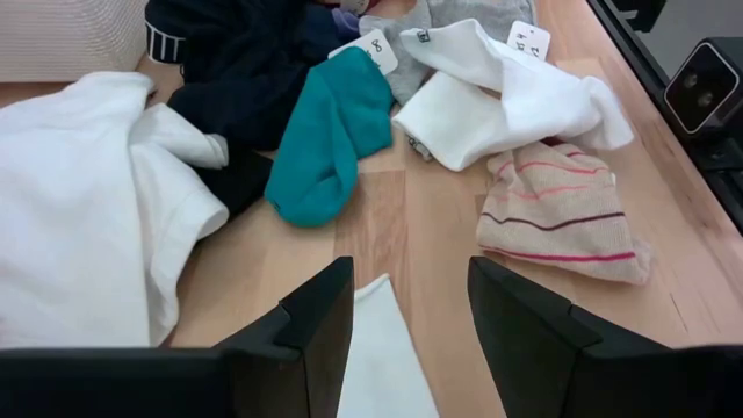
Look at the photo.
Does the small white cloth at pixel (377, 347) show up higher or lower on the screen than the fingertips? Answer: lower
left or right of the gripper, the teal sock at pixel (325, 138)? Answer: left
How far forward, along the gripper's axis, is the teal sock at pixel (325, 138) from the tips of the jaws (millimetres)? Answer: 164
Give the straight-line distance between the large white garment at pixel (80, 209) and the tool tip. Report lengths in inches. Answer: 7.6
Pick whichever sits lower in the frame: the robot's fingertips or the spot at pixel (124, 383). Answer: the spot at pixel (124, 383)
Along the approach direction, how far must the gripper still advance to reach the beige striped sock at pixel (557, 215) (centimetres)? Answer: 9.7
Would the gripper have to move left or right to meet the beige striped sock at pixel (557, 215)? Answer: right
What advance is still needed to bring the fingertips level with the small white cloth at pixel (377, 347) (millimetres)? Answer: 60
